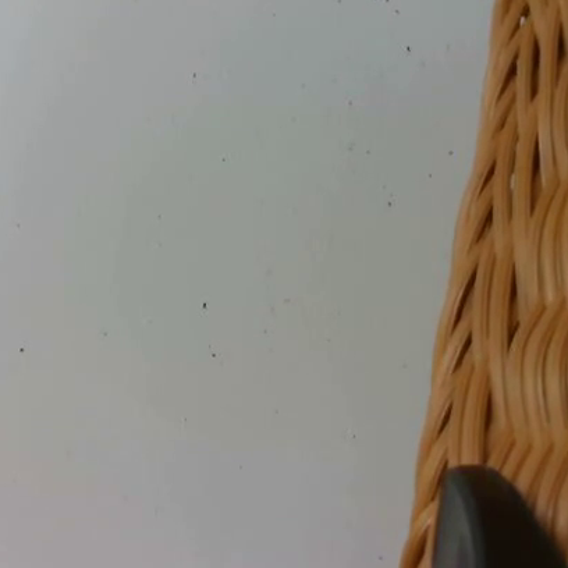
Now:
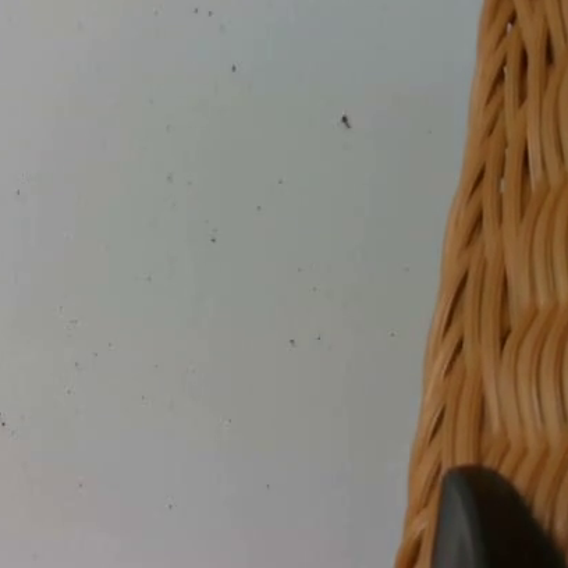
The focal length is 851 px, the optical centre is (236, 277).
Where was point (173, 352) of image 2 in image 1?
[350, 294]
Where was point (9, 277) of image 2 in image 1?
[210, 224]
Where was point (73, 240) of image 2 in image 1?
[262, 193]
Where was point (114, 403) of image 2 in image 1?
[300, 335]
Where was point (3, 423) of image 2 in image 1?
[207, 347]
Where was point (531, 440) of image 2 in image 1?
moved
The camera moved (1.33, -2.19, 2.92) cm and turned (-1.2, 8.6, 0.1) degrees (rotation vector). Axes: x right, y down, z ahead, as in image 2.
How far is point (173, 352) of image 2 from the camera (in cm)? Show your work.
In image 1: (350, 294)
Lens distortion: small
Without the rotation = (350, 294) rotated by (1.2, -8.6, -0.1) degrees = (222, 276)
Parallax in y = 276 - 352 = -76 px
Pixels from centre = 276 - 277 = -1 px
Depth = (focal length × move down - pixels from centre × move ahead) / parallax = (851 × (-2.19) - (-1) × 2.92) / (-76) = (-1863.69 - (-2.92)) / (-76) = -1860.77 / (-76) = 24.5 cm
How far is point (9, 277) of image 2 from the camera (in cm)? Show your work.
In image 1: (210, 224)
Lens distortion: small
Without the rotation = (210, 224) rotated by (1.2, -8.6, -0.1) degrees = (80, 205)
Parallax in y = 205 - 277 = -72 px
Pixels from centre = 205 - 277 = -72 px
Depth = (focal length × move down - pixels from centre × move ahead) / parallax = (851 × (-2.19) - (-72) × 2.92) / (-72) = (-1863.69 - (-210.24)) / (-72) = -1653.45 / (-72) = 23.0 cm
